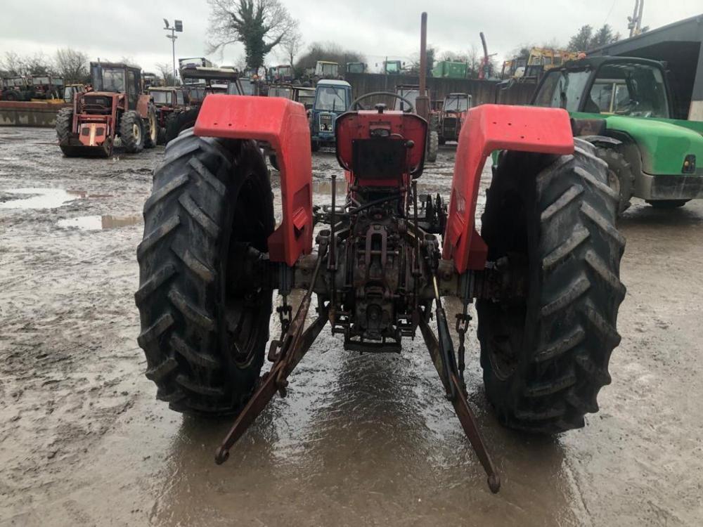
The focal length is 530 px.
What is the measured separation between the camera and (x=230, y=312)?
2861 millimetres

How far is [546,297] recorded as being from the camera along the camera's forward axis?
204 cm

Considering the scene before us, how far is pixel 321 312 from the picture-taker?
2701mm

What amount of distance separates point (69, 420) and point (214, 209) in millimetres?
1444

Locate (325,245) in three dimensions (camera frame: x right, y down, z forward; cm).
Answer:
(-13, -9, 262)

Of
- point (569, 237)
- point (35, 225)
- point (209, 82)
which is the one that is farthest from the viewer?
point (209, 82)

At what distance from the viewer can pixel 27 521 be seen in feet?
6.70

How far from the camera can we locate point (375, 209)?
119 inches

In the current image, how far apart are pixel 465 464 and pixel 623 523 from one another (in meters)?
0.65

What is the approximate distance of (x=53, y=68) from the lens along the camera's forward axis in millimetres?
52188

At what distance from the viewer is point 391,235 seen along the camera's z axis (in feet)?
8.89

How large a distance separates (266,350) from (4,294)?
2.39 meters

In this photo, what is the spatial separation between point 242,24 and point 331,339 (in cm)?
4369

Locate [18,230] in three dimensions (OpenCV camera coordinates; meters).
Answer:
(-4.09, -0.40, 6.46)

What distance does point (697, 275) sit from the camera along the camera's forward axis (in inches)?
215

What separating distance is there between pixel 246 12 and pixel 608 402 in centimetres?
4502

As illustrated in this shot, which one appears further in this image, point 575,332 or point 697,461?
point 697,461

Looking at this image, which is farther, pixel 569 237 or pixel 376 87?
pixel 376 87

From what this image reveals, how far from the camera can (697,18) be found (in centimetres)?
899

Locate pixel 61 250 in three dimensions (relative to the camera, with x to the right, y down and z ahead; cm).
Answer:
(-314, -14, 569)

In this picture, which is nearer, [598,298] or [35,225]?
[598,298]

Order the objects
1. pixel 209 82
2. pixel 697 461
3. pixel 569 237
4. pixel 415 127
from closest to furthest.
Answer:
1. pixel 569 237
2. pixel 697 461
3. pixel 415 127
4. pixel 209 82

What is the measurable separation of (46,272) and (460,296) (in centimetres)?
414
